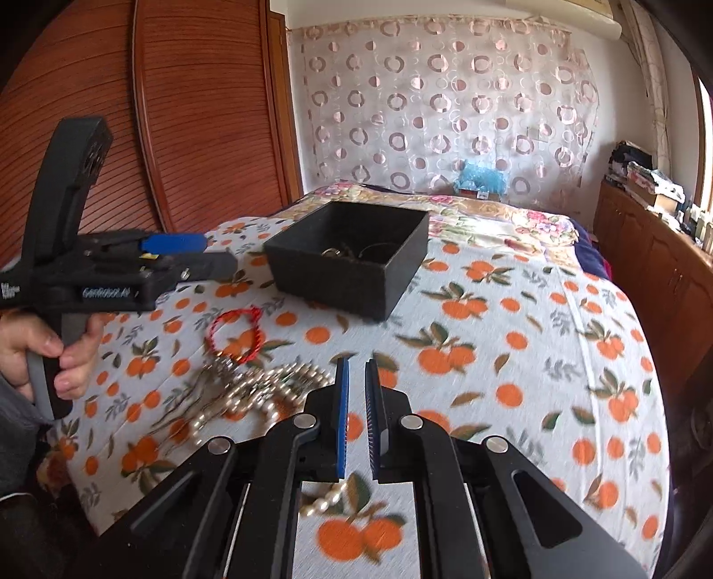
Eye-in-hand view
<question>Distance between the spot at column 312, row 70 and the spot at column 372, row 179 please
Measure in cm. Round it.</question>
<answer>They're about 110 cm apart.</answer>
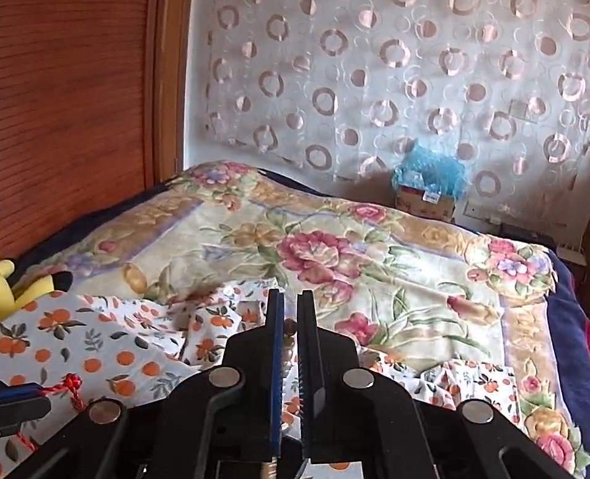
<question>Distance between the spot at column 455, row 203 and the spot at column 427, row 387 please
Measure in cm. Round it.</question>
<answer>They're about 130 cm apart.</answer>
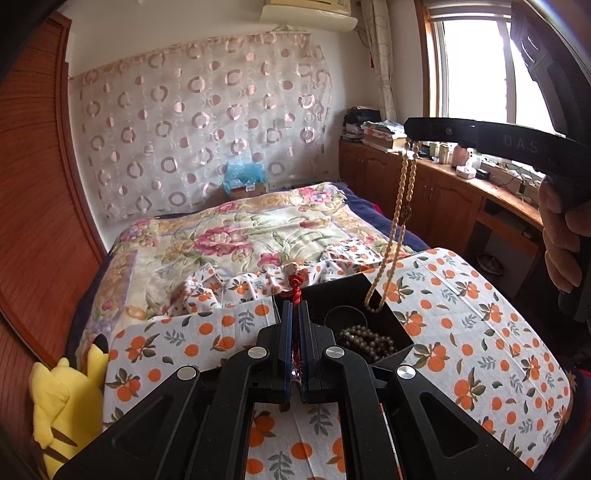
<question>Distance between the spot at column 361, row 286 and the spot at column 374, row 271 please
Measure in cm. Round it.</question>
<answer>They're about 10 cm apart.</answer>
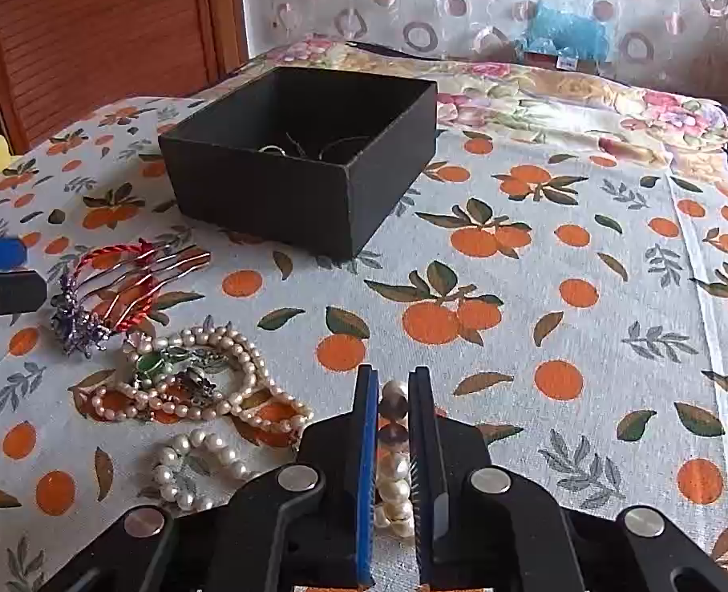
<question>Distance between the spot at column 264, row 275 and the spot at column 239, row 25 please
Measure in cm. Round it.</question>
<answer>They're about 233 cm apart.</answer>
